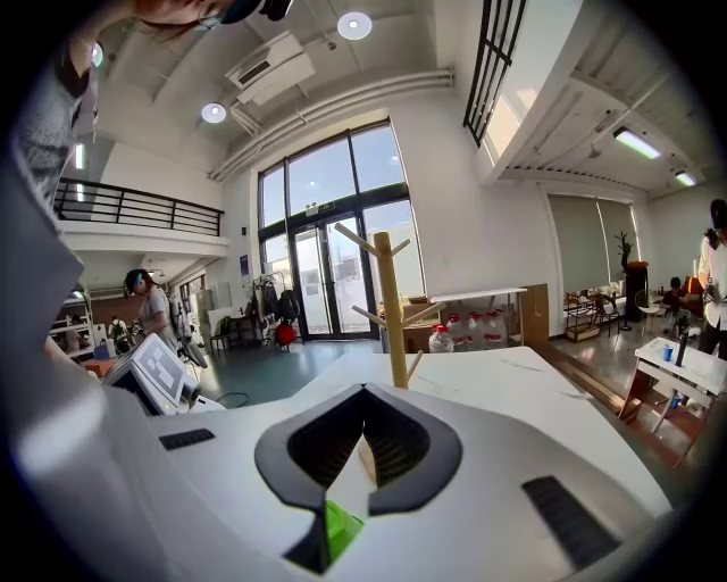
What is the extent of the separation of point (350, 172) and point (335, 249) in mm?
1587

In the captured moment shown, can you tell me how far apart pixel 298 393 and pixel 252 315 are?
3.811 m

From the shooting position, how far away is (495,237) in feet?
7.098

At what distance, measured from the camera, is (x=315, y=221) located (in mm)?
3206

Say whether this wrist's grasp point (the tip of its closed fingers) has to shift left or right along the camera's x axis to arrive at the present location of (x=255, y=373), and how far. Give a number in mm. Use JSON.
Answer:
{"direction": "left", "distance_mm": 1672}

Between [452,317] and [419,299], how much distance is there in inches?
20.17

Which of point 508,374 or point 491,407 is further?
point 508,374

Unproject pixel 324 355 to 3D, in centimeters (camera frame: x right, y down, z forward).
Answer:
(-70.0, 103.0, 275.6)

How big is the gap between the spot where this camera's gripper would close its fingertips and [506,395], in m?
0.399

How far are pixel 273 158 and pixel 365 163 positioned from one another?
2333mm

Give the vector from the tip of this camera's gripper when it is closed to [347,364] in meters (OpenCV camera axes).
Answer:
(-0.063, 0.206, 0.498)

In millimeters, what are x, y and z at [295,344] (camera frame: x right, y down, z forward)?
(-1484, 1080, 3412)

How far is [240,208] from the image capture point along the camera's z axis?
11.137ft

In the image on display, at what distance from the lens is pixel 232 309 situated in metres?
3.606

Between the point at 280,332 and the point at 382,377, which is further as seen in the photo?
the point at 280,332

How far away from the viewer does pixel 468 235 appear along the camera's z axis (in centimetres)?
229.2

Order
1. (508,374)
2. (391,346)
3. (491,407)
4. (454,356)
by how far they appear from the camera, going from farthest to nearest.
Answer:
1. (454,356)
2. (508,374)
3. (491,407)
4. (391,346)

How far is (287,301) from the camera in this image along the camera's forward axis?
3.044 meters

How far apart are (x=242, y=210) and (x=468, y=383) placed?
4958mm

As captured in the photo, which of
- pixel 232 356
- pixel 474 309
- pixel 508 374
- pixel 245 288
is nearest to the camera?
pixel 508 374

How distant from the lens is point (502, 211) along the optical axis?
208.3 cm

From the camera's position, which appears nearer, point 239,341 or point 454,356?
point 454,356

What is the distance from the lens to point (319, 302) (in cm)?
338.9

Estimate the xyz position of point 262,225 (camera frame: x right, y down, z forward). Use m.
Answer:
(-2.465, -1.641, 3.589)

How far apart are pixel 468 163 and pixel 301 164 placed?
134.81 inches

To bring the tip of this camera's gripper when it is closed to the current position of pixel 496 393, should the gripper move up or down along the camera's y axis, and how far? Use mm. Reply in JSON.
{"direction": "down", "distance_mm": 171}

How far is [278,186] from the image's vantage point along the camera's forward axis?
11.190 feet
